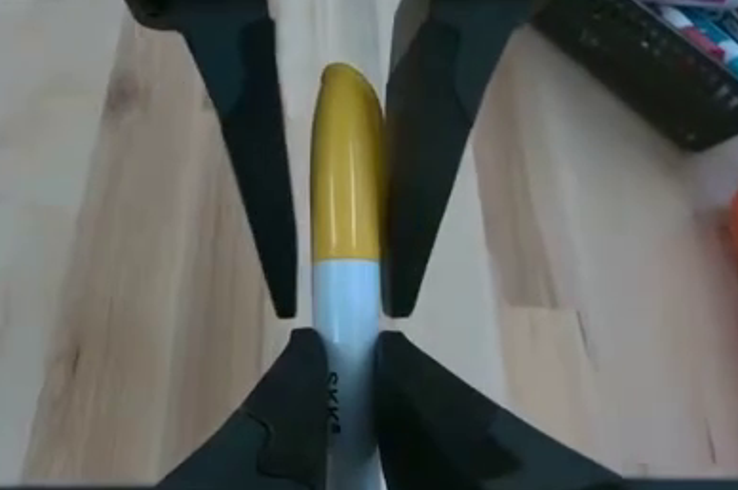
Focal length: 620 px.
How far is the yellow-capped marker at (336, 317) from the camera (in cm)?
10.8
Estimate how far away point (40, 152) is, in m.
0.260
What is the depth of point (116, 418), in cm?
21.6
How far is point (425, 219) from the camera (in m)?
0.110
